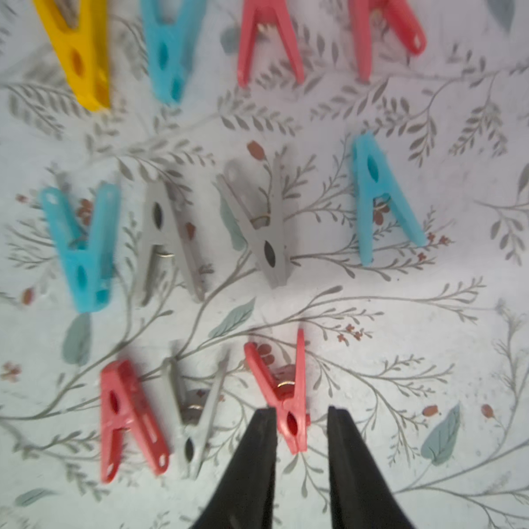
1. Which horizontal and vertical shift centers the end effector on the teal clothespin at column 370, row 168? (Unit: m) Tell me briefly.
0.031 m right and 0.062 m up, roughly.
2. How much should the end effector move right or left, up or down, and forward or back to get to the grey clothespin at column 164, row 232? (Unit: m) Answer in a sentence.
Head 0.063 m left, 0.038 m up and 0.062 m forward.
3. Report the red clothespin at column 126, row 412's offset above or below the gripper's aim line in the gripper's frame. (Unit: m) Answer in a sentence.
The gripper's vertical error to the red clothespin at column 126, row 412, expressed in its own frame, is 0.036 m down.
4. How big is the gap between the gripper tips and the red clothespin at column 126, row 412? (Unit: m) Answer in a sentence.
It's 0.097 m.
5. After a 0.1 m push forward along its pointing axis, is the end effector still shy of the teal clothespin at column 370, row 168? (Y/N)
N.
